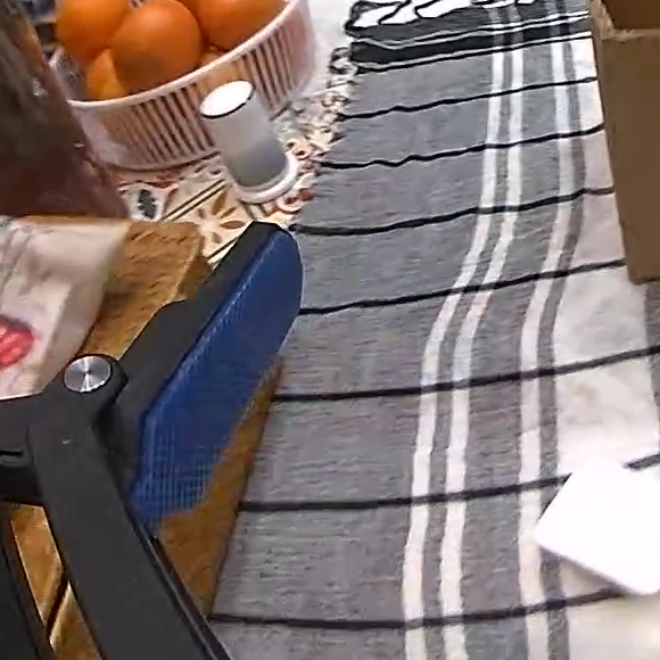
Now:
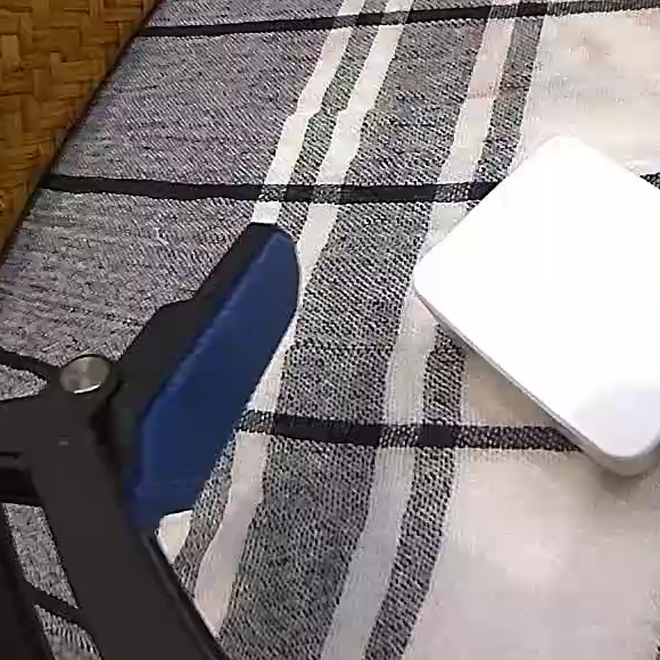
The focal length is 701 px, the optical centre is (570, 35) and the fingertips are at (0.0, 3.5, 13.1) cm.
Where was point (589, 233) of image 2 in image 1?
[613, 502]
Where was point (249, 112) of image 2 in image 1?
[384, 453]
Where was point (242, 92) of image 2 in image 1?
[374, 440]
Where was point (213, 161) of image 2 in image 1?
[371, 485]
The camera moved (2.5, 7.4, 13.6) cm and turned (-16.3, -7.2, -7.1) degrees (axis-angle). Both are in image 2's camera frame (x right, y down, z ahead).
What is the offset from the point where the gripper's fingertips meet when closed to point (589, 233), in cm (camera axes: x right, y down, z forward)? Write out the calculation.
Same point in image 1: (613, 502)
Lens distortion: too large to triangulate
Depth ≈ 12.0 cm
Right of the camera = (x - centre x) · depth / focal length = (589 - 570) · 12.0 / 701 = 0.3 cm
Down from the camera = (y - centre y) · depth / focal length = (233 - 35) · 12.0 / 701 = 3.4 cm
Offset = (right, down, depth) - fingertips = (0.3, 3.4, 12.0) - (0.0, 3.5, 13.1) = (0.3, -0.1, -1.1) cm
Between the fingers? yes
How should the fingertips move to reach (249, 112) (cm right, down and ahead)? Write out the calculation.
Same point in image 1: (384, 453)
Lens distortion: too large to triangulate
Depth ≈ 18.0 cm
Right of the camera ≈ -8.9 cm
Down from the camera ≈ 2.1 cm
Offset = (right, down, depth) - fingertips = (-8.9, 2.1, 18.0) - (0.0, 3.5, 13.1) = (-8.9, -1.4, 4.9) cm
Between the fingers? no
